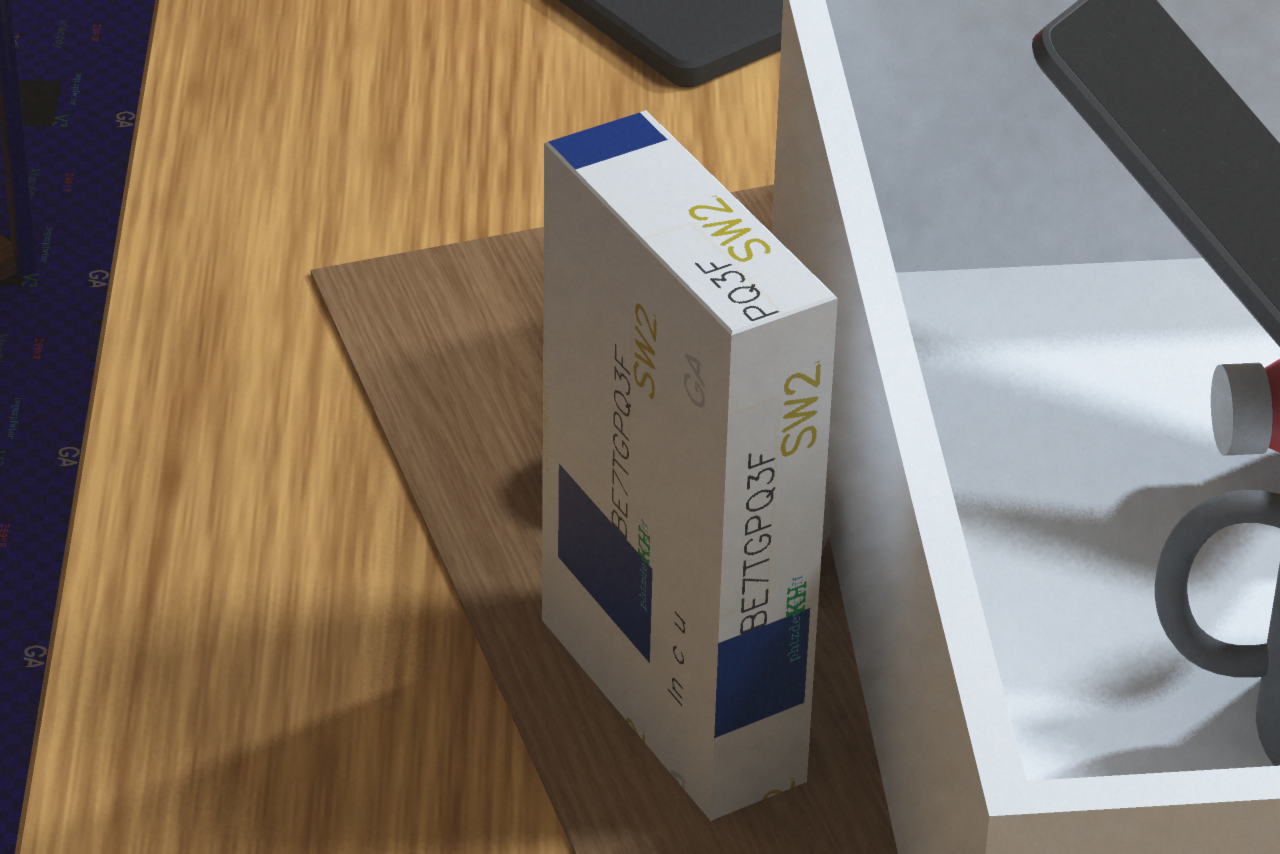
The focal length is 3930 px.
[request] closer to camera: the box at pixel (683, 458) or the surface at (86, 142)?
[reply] The box at pixel (683, 458).
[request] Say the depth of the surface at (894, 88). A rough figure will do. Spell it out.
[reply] One hundred thirty-four centimetres.
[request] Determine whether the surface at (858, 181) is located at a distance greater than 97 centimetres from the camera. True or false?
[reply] True.
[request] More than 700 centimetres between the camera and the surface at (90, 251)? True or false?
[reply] False.
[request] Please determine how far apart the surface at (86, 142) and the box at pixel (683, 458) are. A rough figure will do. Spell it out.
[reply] One hundred ninety-two centimetres.
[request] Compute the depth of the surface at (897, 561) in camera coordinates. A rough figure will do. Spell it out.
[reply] One hundred fifteen centimetres.
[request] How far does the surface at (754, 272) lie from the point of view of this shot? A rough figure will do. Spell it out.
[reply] One hundred nine centimetres.
